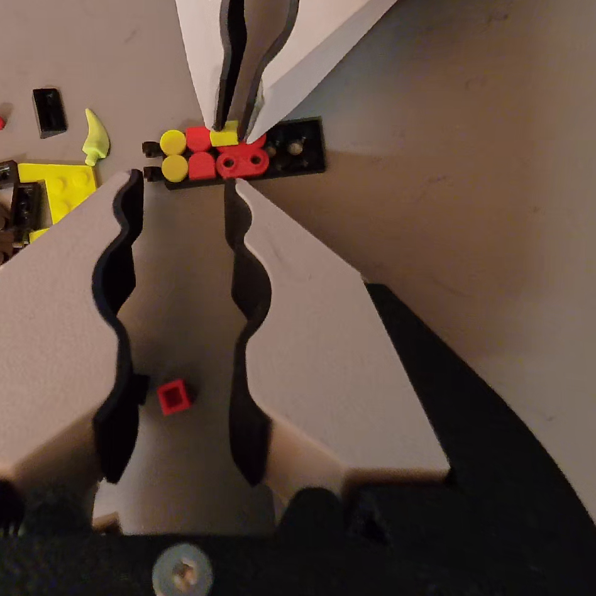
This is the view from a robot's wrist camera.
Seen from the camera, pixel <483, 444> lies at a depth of 8 cm.
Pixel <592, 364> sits 16 cm from the camera.
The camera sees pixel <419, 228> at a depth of 16 cm.
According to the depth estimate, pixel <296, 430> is 7 cm from the camera.
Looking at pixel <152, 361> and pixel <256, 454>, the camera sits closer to pixel <256, 454>.
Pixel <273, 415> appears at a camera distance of 7 cm.
